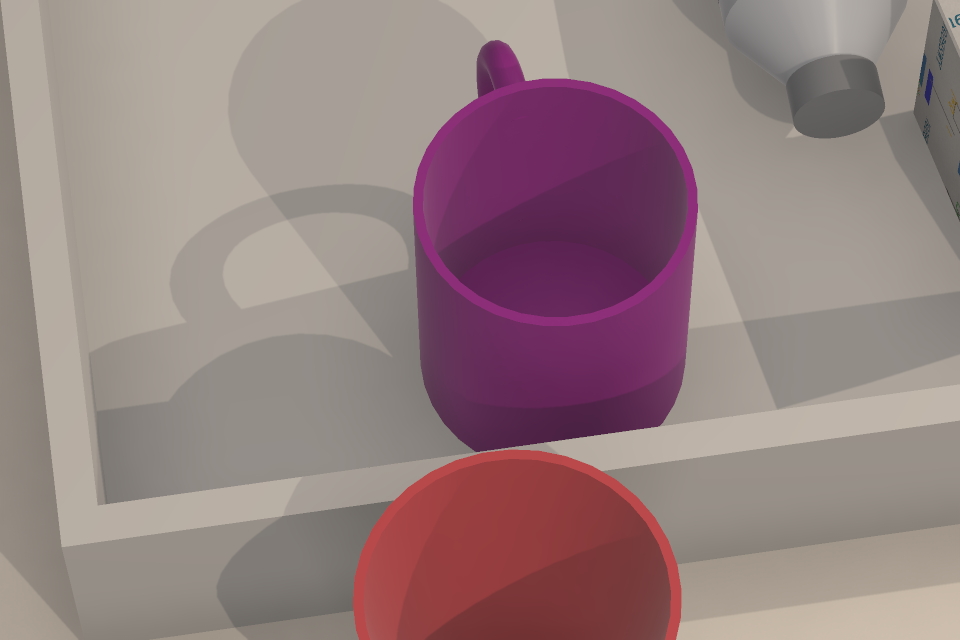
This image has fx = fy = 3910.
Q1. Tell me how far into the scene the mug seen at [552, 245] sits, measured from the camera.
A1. 1.26 m.

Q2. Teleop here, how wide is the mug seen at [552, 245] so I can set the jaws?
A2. 0.08 m.

